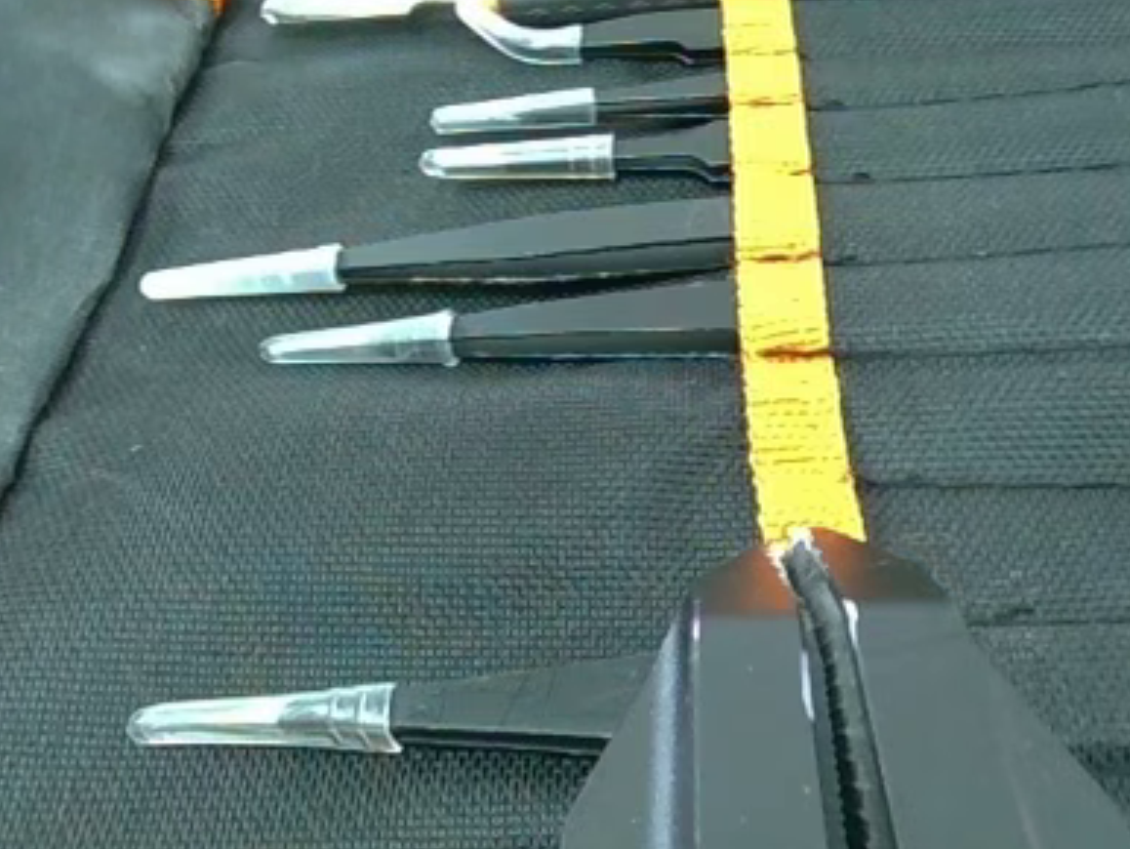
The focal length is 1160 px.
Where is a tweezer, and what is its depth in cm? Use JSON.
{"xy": [660, 238], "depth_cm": 14.2}
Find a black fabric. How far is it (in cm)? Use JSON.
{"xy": [1113, 373], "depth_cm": 12.7}
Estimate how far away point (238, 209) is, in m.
0.161
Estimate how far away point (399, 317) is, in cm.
14.4
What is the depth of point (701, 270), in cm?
14.4
